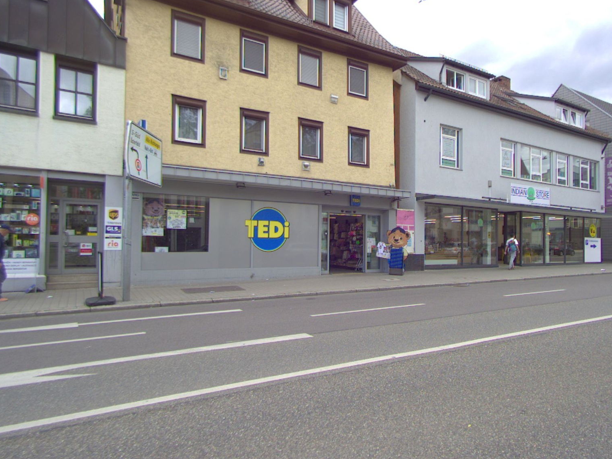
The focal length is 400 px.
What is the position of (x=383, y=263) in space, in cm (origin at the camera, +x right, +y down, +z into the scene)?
(331, 140, 1687)

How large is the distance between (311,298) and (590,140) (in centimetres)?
2507

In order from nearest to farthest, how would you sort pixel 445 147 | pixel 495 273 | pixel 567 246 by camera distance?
1. pixel 495 273
2. pixel 445 147
3. pixel 567 246

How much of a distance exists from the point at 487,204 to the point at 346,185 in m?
9.28

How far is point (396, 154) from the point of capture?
60.7 feet

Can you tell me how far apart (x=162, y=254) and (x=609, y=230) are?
102ft

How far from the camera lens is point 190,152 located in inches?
513

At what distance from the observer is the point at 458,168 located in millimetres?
19062

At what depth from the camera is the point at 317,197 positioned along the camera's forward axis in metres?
15.1

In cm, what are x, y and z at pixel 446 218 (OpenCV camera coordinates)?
(1191, -91, 3320)

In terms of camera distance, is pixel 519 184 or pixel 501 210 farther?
pixel 501 210

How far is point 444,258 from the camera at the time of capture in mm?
19047

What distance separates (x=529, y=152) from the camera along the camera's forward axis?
22.1 m

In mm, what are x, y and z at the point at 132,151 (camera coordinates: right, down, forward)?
(-4077, -1773, 9609)

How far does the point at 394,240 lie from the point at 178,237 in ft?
27.5

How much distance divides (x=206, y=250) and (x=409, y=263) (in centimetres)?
884

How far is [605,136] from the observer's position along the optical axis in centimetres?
2515

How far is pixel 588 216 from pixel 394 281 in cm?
2092

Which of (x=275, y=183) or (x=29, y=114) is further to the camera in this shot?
(x=275, y=183)

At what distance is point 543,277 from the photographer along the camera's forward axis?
1528 cm

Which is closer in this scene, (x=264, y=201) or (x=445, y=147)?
(x=264, y=201)

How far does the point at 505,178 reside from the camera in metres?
20.7

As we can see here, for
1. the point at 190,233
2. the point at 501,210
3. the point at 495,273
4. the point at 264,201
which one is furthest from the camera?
the point at 501,210
